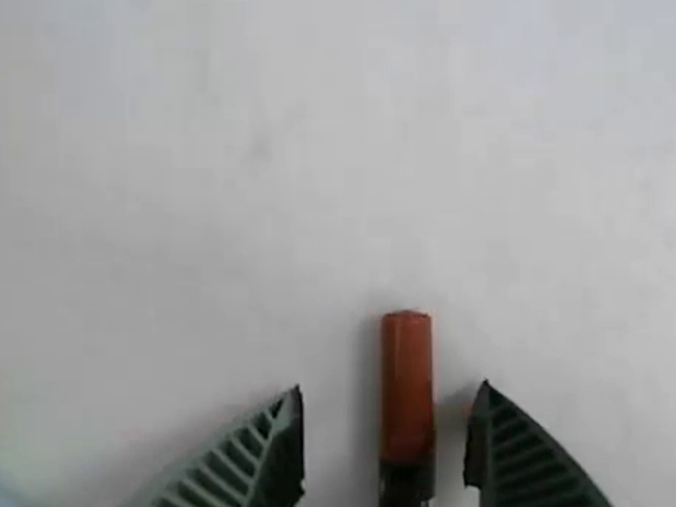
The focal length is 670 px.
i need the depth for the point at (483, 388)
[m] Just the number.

0.132

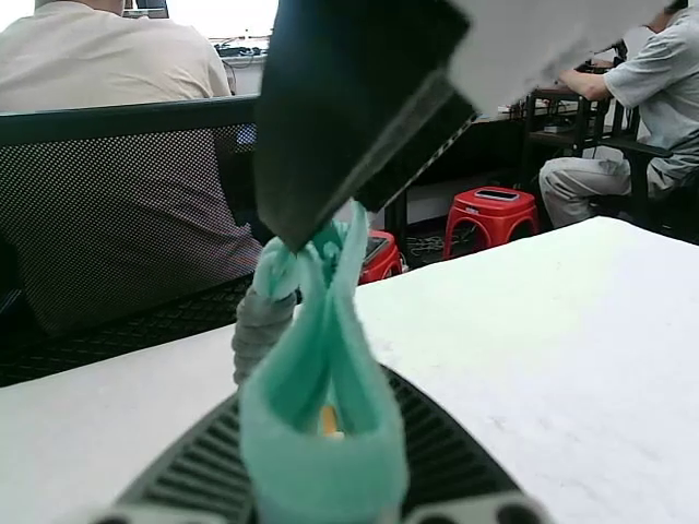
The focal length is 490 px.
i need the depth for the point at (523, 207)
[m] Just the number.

1.902

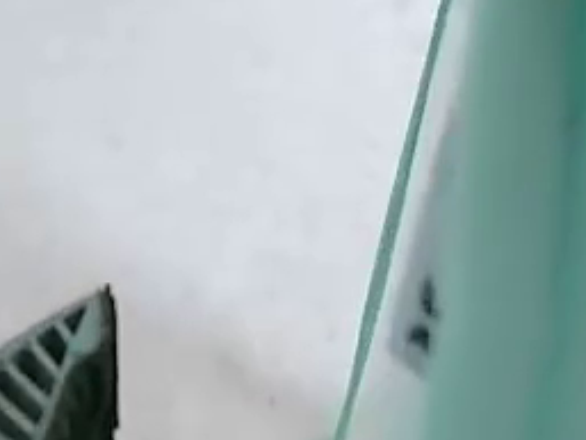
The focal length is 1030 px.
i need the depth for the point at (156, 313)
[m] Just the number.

0.288

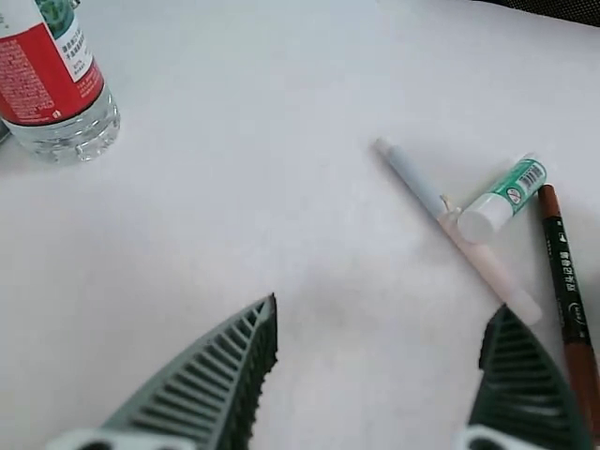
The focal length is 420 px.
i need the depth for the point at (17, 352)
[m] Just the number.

0.220

